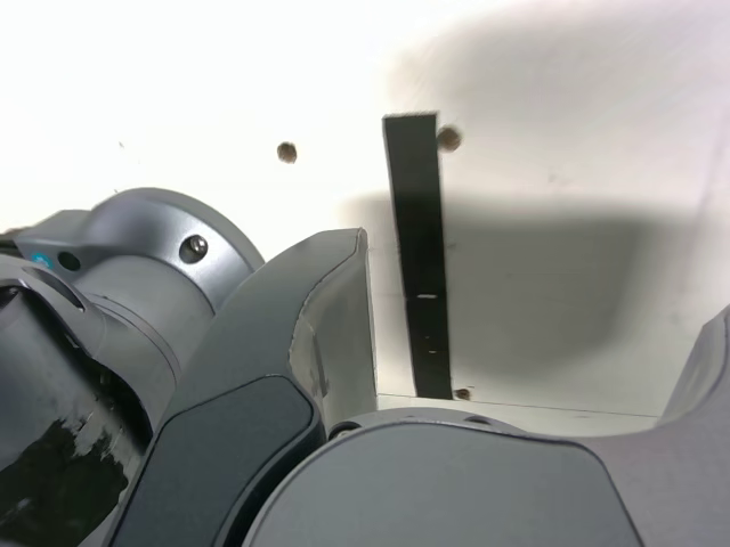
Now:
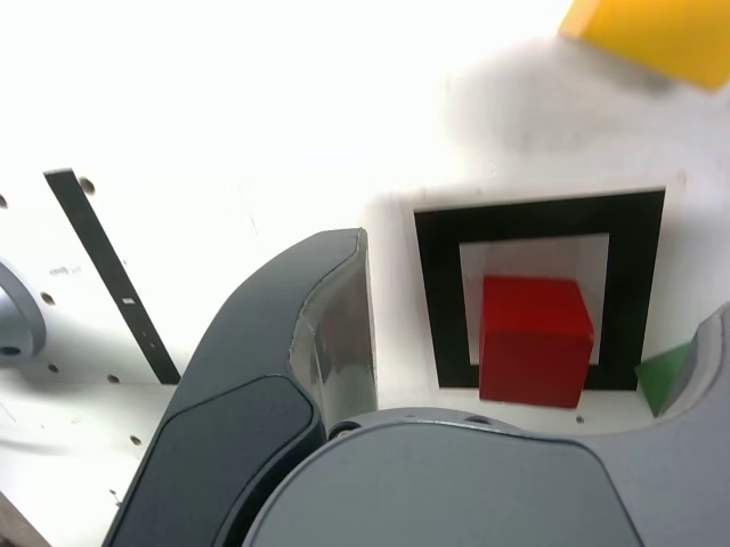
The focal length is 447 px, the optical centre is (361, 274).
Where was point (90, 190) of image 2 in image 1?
[449, 145]
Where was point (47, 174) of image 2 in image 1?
[388, 118]
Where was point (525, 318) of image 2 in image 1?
out of view
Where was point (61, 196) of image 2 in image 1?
[394, 149]
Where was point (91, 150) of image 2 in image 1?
[486, 87]
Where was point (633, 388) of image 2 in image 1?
out of view
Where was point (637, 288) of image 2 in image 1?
out of view
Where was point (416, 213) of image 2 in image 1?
out of view
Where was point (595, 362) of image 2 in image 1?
out of view
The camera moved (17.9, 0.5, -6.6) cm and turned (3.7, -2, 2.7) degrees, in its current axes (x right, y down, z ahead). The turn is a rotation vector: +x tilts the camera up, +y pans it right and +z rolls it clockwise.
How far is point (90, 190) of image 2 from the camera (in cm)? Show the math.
In image 1: (449, 145)
Lens distortion: small
With the camera's turn undone = (449, 145) rotated by (-3.7, 2, -2.7) degrees = (458, 171)
Shift in x = 458 - 90 = 368 px
Pixels from centre = 458 - 361 = 97 px
Depth = (focal length * move right - pixels from centre * move ahead) / shift = (447 * 17.9 - 97 * (-6.6)) / 368 = (8001.3 - (-640.2)) / 368 = 8641.5 / 368 = 23.5 cm
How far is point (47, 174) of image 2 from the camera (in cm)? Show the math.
In image 1: (388, 118)
Lens distortion: small
With the camera's turn undone = (388, 118) rotated by (-3.7, 2, -2.7) degrees = (396, 148)
Shift in x = 396 - 47 = 349 px
Pixels from centre = 396 - 361 = 35 px
Depth = (focal length * move right - pixels from centre * move ahead) / shift = (447 * 17.9 - 35 * (-6.6)) / 349 = (8001.3 - (-231)) / 349 = 8232.3 / 349 = 23.6 cm
